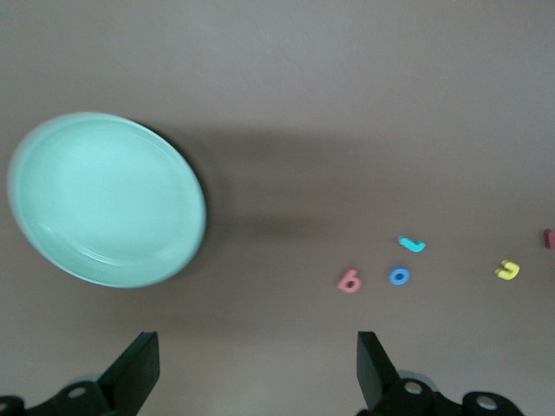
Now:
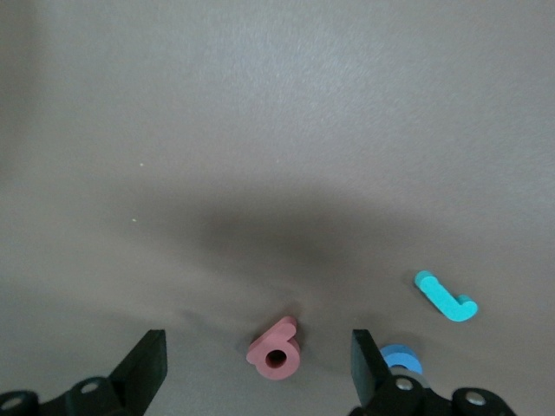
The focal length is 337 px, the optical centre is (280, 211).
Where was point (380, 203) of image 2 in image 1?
[379, 214]
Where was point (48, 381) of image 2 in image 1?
[258, 318]
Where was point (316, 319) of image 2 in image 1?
[364, 263]
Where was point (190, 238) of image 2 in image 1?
[307, 247]
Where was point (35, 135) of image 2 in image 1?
[235, 226]
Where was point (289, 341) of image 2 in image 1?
[355, 274]
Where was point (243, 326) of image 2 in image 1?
[335, 274]
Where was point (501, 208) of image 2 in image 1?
[427, 203]
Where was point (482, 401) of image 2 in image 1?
on the gripper
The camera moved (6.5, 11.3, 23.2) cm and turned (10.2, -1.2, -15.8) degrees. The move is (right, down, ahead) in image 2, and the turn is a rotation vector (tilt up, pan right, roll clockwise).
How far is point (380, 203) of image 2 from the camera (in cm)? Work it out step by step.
In image 1: (379, 214)
Lens distortion: small
With the camera's turn undone = (379, 214) rotated by (-10.2, 1.2, 15.8) degrees = (376, 303)
Shift in y = 303 − 203 = 100 px
Pixels from centre = 303 − 211 = 92 px
Depth = (focal length × move down − pixels from centre × move ahead) ÷ shift = (337 × 11.3 − 92 × 23.2) ÷ 100 = (3808.1 − 2134.4) ÷ 100 = 1673.7 ÷ 100 = 16.7 cm
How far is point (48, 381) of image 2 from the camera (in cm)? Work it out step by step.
In image 1: (258, 318)
Lens distortion: small
With the camera's turn undone = (258, 318) rotated by (-10.2, 1.2, 15.8) degrees = (225, 378)
Shift in x = 225 − 48 = 177 px
Pixels from centre = 225 − 280 = -55 px
Depth = (focal length × move right − pixels from centre × move ahead) ÷ shift = (337 × 6.5 − (-55) × 23.2) ÷ 177 = (2190.5 − (-1276)) ÷ 177 = 3466.5 ÷ 177 = 19.6 cm
